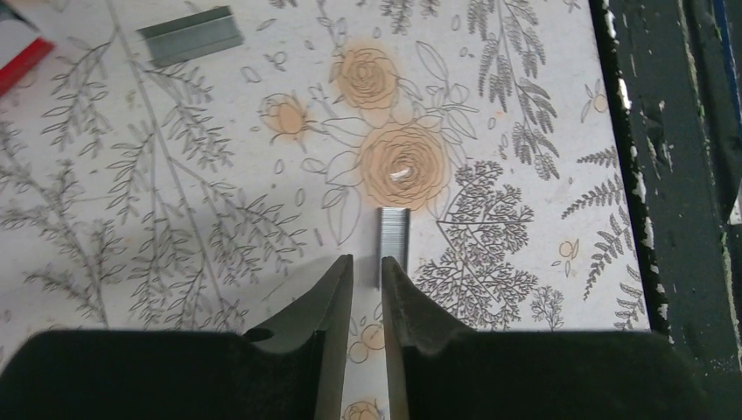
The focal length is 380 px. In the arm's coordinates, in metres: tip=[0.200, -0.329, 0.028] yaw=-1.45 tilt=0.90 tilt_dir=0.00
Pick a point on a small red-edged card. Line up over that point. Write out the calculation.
Small red-edged card: at (24, 47)
Where the gripper would land: (361, 256)
Gap right in the image: about -0.124 m
Gap up in the image: about 0.077 m
Image right, in the arm's axes = (cos(yaw), sin(yaw)) = (cos(-1.45), sin(-1.45)) = (0.121, -0.993)
Image up, in the arm's axes = (-sin(yaw), cos(yaw)) = (0.993, 0.121)
Move = gap right * image right + gap up * image up = -0.124 * (0.121, -0.993) + 0.077 * (0.993, 0.121) = (0.061, 0.132) m
New position = tip + move = (0.200, -0.329) + (0.061, 0.132) = (0.261, -0.197) m
Length of the move = sqrt(0.061^2 + 0.132^2) = 0.145 m
Lined up already (within 0.02 m)? 0.145 >= 0.02, so no
